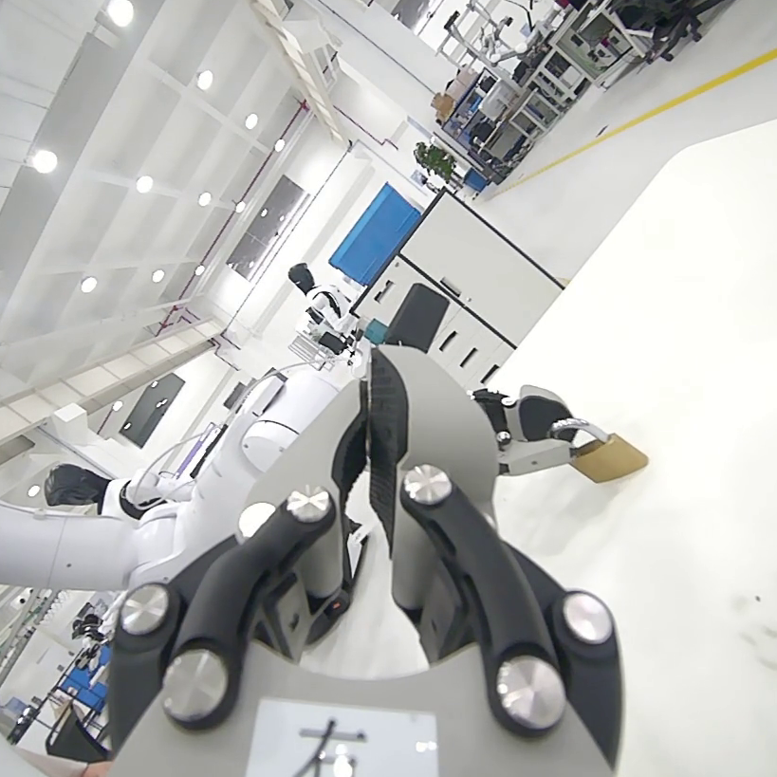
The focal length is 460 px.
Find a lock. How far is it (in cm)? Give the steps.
Pixel: (608, 458)
Endpoints: (580, 471), (607, 434)
Size in pixels = √((607 - 580)² + (471 - 434)²) = 46 px
Real size ≈ 3.2 cm
Depth = focal length · real size / size in pixels = 460 · 3.2 / 46 = 32.0 cm
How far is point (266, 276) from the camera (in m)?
5.27
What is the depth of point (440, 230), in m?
1.59
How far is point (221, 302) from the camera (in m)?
5.60
